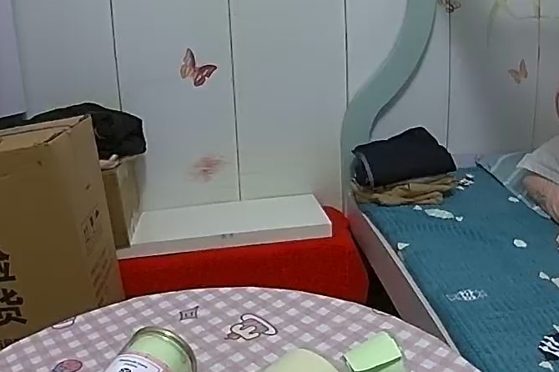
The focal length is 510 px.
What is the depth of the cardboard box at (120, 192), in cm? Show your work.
True size ≈ 28.8 cm
Edge pixels: (120, 158), (120, 247)
Size in the image = 247 - 158 = 89 px
Distance from the camera = focal length · true size / size in the image = 510 · 28.8 / 89 = 165.0 cm
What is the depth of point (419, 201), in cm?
162.5
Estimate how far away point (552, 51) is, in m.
1.688
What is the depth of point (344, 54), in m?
1.722
